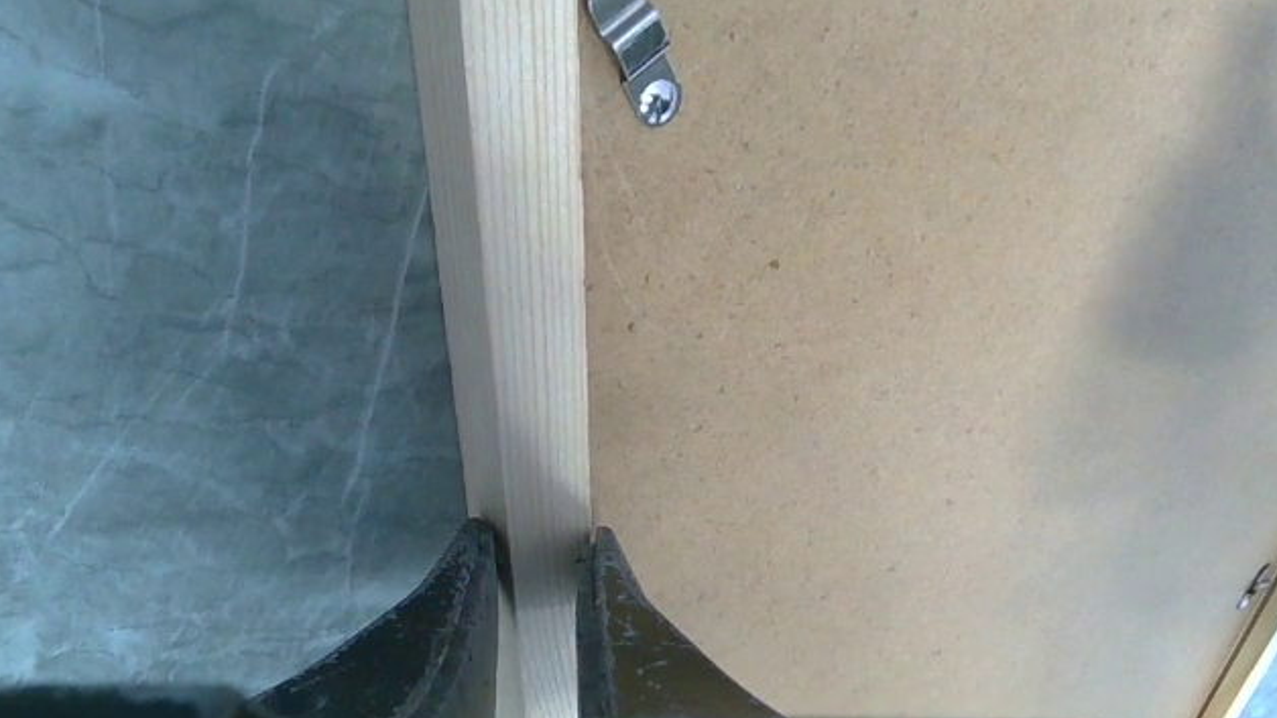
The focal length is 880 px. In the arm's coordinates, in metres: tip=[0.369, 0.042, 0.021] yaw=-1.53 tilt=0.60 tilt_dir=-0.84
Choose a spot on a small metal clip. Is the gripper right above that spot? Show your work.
Small metal clip: pixel (625, 15)
Where the gripper would land: (521, 509)
Offset right in the picture: about 0.012 m
Offset up in the picture: about 0.082 m
Picture right, in the arm's axes = (cos(yaw), sin(yaw)) = (cos(-1.53), sin(-1.53)) = (0.041, -0.999)
Picture up, in the arm's axes = (-sin(yaw), cos(yaw)) = (0.999, 0.041)
Move = offset right * picture right + offset up * picture up = 0.012 * (0.041, -0.999) + 0.082 * (0.999, 0.041) = (0.082, -0.009) m
Goal = tip + move = (0.369, 0.042) + (0.082, -0.009) = (0.451, 0.033) m
Distance to move = sqrt(0.082^2 + (-0.009)^2) = 0.082 m
Lined up (within 0.02 m)? 0.082 >= 0.02, so no
